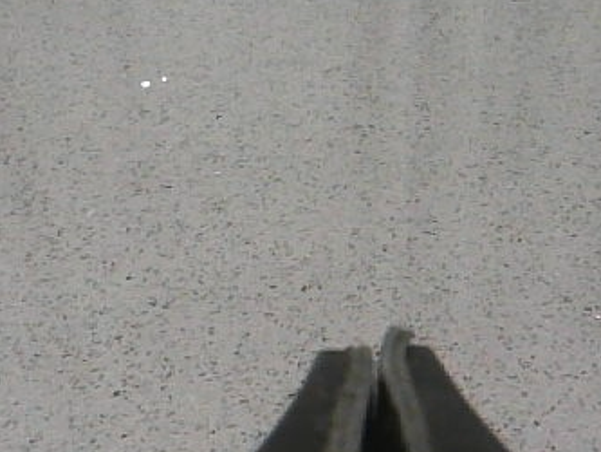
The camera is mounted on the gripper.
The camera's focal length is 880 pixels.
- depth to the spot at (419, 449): 8.9 centimetres.
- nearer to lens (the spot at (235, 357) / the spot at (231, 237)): The spot at (235, 357).
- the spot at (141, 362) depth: 36.6 centimetres.
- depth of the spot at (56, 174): 46.8 centimetres.
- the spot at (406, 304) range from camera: 38.1 centimetres.
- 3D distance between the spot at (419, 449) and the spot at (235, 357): 27.9 centimetres.
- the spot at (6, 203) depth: 45.2 centimetres.
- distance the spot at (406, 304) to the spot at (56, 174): 20.1 centimetres.
